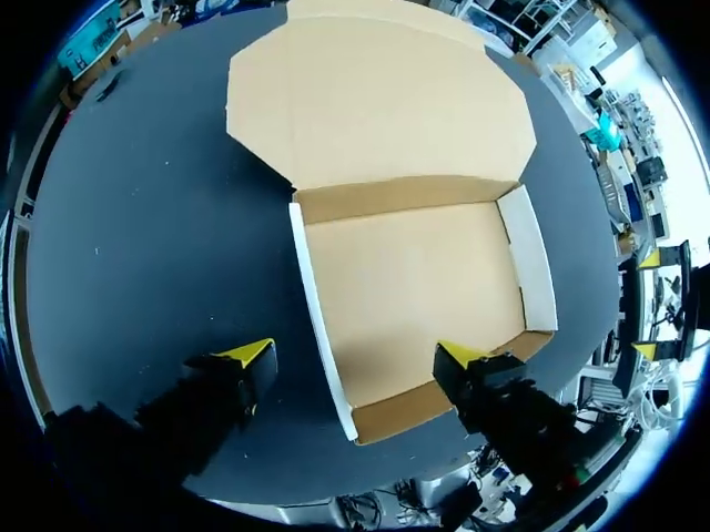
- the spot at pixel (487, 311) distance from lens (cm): 17.3
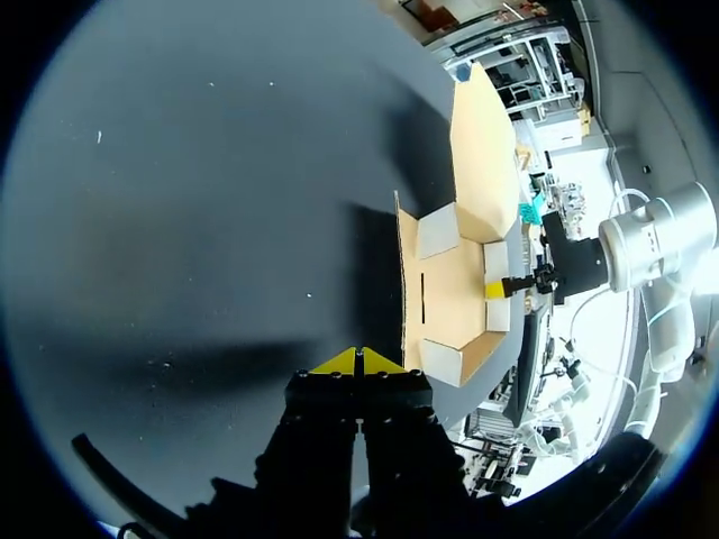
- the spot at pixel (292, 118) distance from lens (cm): 12.8
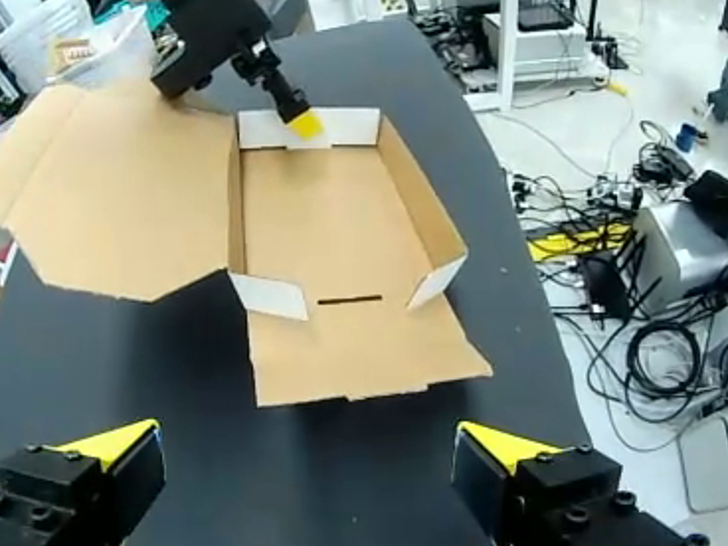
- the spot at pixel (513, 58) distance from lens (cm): 142.9
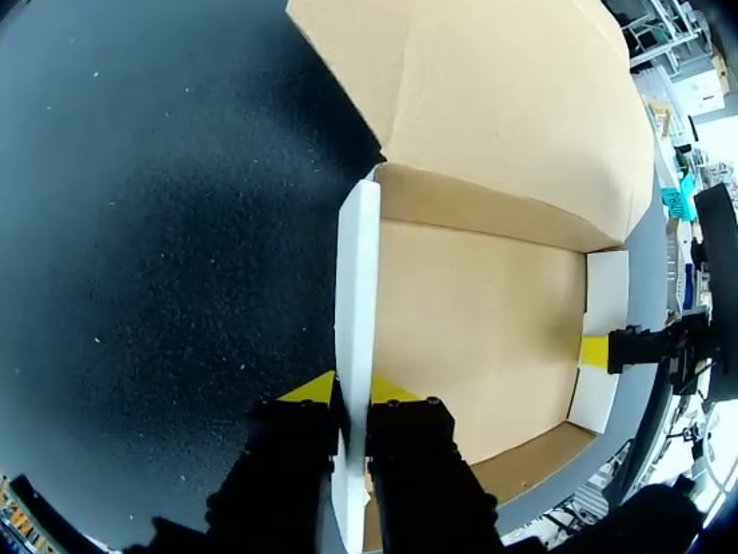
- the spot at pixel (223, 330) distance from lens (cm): 9.5
